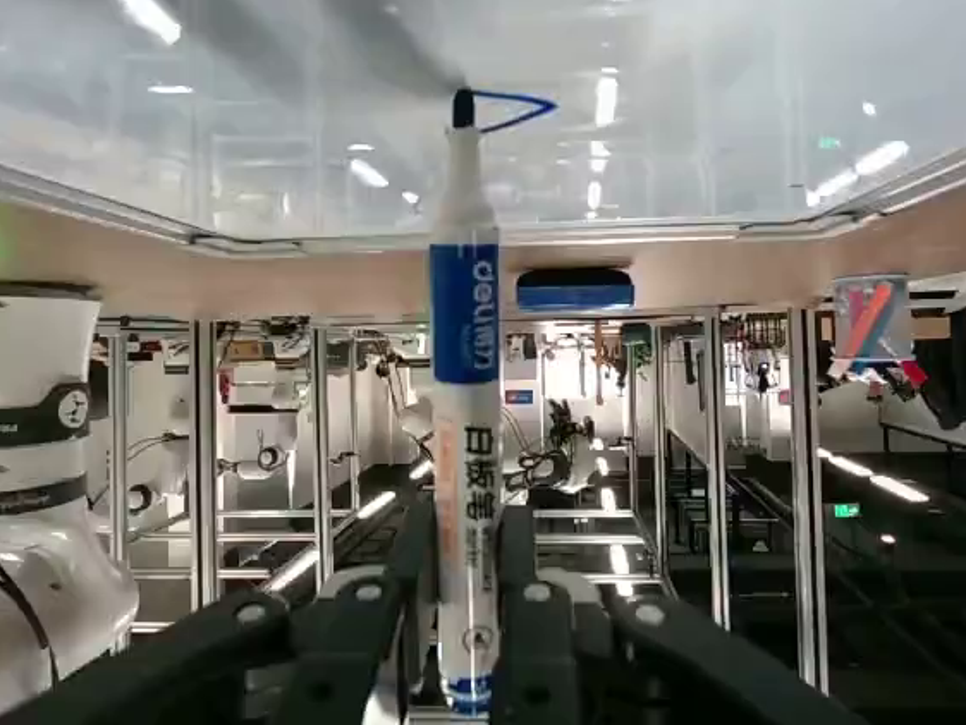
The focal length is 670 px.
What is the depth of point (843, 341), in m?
0.817
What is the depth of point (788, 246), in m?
0.439
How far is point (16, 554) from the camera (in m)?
0.630
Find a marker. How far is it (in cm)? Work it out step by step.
Location: (464, 231)
Opposite edges: (435, 402), (499, 401)
Span in pixels = √((499 − 435)² + (402 − 401)²) = 64 px
Real span ≈ 1.2 cm
Depth = focal length × real span / span in pixels = 670 × 1.2 / 64 = 12.6 cm
